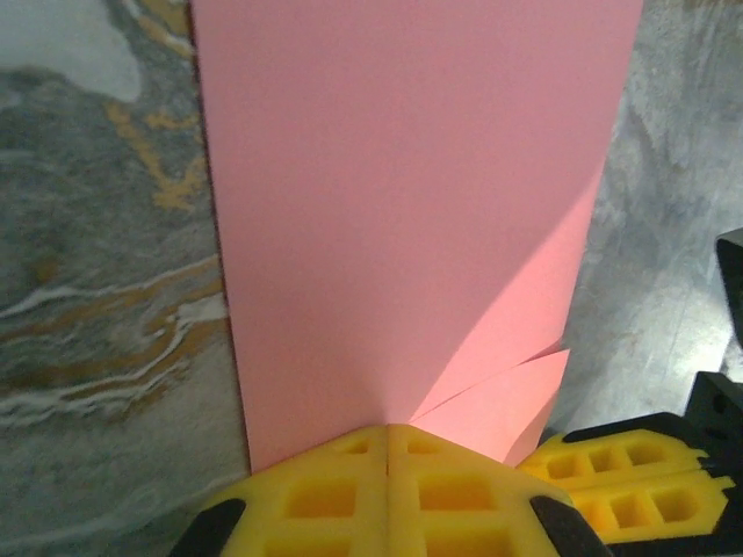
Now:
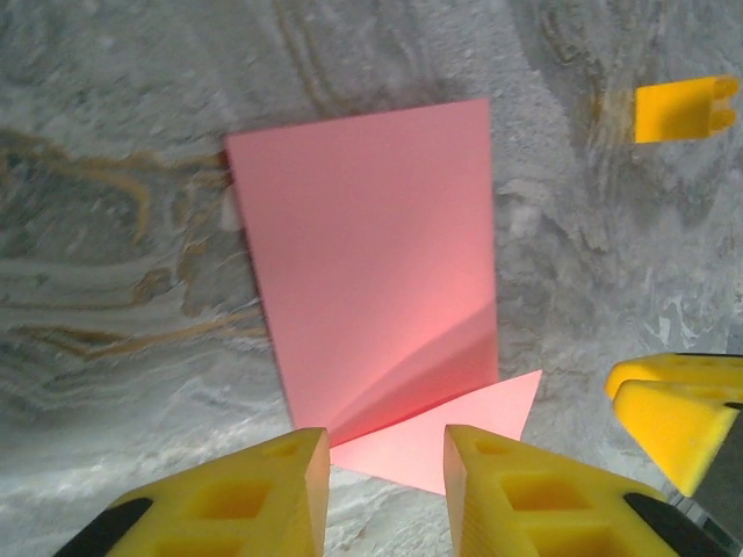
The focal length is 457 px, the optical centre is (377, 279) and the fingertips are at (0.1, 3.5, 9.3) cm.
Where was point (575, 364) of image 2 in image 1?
[627, 325]
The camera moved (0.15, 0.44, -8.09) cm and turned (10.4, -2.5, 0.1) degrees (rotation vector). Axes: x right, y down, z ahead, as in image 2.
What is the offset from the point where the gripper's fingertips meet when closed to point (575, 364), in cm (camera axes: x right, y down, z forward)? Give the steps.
Match in image 1: (627, 325)
Lens distortion: small
Without the rotation = (627, 325) rotated by (-10.4, 2.5, -0.1) degrees = (664, 413)
Shift in x = 664 − 575 = 89 px
Pixels from centre = 664 − 377 = 287 px
Depth = (focal length × move right − pixels from centre × move ahead) / shift = (457 × 0.15 − 287 × (-8.09)) / 89 = (68.55 − (-2321.83)) / 89 = 2390.38 / 89 = 26.9 cm
Right of the camera = (x − centre x) × depth / focal length = (575 − 377) × 26.9 / 457 = 11.7 cm
Down from the camera = (y − centre y) × depth / focal length = (364 − 279) × 26.9 / 457 = 5.0 cm
Offset = (right, down, depth) − fingertips = (11.7, 5.0, 26.9) − (0.1, 3.5, 9.3) = (11.6, 1.5, 17.6) cm
Is that point where the fingertips would close? no
